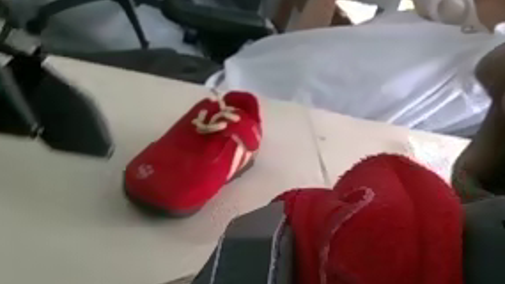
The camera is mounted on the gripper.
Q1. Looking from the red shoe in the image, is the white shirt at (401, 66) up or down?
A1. up

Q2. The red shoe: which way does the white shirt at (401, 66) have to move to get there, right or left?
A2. left

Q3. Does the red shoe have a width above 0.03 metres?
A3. yep

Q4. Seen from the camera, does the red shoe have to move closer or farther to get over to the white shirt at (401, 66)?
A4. farther

